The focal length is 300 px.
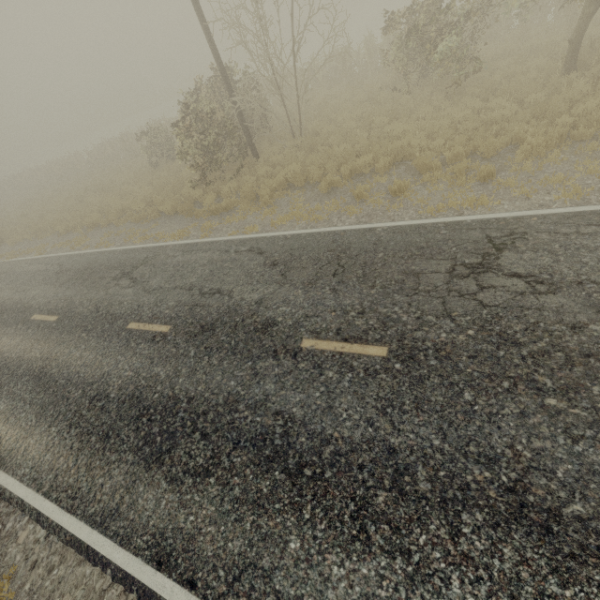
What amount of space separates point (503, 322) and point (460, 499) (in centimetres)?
252

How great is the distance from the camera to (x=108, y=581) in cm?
406

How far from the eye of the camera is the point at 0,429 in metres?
6.71

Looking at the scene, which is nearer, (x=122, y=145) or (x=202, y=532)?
(x=202, y=532)

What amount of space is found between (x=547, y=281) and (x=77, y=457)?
8.57 metres

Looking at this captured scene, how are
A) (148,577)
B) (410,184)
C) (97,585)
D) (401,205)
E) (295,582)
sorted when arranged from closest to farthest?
(295,582) → (148,577) → (97,585) → (401,205) → (410,184)

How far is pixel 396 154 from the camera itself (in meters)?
9.57

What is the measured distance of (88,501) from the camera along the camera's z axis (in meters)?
4.83

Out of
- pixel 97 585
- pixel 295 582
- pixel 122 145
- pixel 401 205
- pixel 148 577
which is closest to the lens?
pixel 295 582

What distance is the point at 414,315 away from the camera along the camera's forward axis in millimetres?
5047

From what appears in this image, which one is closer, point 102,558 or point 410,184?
point 102,558

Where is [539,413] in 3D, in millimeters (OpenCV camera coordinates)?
(2829, 1345, 3543)

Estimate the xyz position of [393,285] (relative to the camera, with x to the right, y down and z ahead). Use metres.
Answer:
(1.76, -0.27, 5.68)

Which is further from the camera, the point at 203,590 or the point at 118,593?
the point at 118,593

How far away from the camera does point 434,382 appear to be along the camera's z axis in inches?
165

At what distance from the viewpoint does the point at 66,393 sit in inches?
265

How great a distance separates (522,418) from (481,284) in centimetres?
227

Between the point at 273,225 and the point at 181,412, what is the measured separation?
596 centimetres

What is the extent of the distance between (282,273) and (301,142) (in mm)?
8783

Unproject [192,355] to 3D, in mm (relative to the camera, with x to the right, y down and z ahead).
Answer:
(-2204, 1145, 6160)

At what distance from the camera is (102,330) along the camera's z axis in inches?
313
